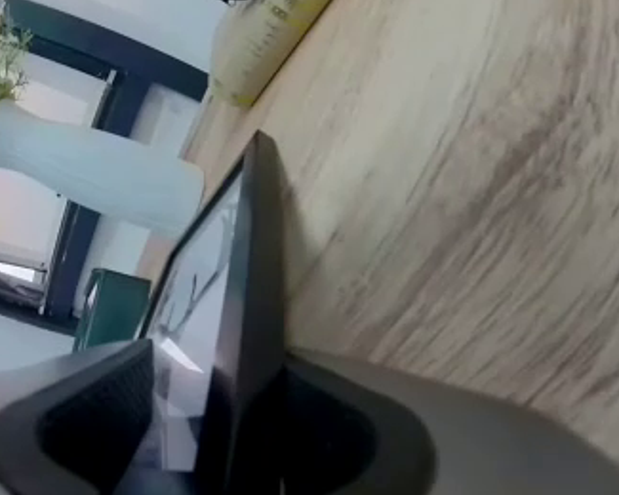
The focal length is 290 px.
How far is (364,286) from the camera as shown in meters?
0.111

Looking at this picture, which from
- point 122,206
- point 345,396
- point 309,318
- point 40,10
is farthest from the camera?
point 40,10

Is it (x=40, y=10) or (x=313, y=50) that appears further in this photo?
(x=40, y=10)

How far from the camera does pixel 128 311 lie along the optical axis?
0.310 m

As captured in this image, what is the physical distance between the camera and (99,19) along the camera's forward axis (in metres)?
0.439

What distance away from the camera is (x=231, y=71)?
0.205 m

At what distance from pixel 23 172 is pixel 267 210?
26.3cm

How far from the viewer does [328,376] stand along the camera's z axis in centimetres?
8.1

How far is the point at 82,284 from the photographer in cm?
75.3

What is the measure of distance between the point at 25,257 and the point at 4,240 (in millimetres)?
107

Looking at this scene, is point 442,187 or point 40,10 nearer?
point 442,187

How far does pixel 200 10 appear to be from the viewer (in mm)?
558

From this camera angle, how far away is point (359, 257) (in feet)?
0.382

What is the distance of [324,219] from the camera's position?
0.136 meters

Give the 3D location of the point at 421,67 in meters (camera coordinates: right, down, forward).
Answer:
(0.051, -0.071, 0.110)

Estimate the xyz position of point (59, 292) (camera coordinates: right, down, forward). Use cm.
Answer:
(-79.4, 17.8, 71.5)

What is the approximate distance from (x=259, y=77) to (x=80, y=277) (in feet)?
2.951

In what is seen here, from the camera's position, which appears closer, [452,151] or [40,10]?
[452,151]

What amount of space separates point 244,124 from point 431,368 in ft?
0.761

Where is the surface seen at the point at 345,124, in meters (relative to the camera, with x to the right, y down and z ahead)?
(0.020, -0.060, 0.139)

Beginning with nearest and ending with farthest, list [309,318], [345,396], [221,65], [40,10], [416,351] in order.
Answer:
[345,396]
[416,351]
[309,318]
[221,65]
[40,10]

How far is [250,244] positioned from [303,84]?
0.127 m

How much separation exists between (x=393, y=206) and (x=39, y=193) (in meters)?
1.059
